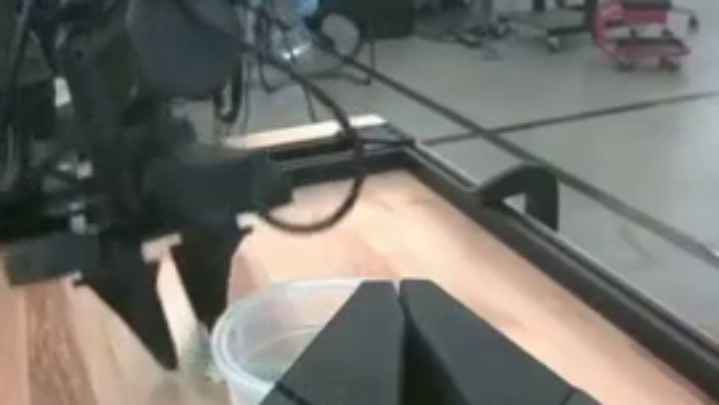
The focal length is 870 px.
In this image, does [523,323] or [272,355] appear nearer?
[272,355]

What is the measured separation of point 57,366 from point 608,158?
2958 millimetres

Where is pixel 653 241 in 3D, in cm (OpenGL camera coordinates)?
(87.8, -11.3, -264.5)

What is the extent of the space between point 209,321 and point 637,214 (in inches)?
96.98

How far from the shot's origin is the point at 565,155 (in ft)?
10.85

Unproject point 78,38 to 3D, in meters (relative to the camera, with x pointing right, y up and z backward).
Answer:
(-0.159, 0.092, -0.476)

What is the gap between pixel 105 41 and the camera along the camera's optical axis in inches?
17.81

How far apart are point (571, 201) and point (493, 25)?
6.921 feet

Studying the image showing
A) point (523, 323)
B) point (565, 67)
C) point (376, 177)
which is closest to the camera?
point (523, 323)

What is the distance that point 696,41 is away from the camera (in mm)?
4535

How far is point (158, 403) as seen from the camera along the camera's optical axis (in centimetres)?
50.2

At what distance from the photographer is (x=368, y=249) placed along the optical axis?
68.5cm

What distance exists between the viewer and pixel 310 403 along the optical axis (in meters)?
0.07

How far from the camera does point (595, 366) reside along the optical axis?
523 millimetres

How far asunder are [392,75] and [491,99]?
0.62 meters

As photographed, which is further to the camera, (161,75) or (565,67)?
(565,67)

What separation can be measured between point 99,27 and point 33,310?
0.791 feet

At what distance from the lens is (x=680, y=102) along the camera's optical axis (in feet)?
12.58

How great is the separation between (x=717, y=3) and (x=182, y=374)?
5.22m

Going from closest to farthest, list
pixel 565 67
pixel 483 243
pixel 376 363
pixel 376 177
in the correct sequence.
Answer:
pixel 376 363 → pixel 483 243 → pixel 376 177 → pixel 565 67

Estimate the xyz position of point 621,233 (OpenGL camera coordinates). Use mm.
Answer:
(802, -91, -2707)

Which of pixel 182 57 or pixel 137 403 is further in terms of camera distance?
pixel 137 403

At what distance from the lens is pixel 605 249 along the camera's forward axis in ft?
8.58
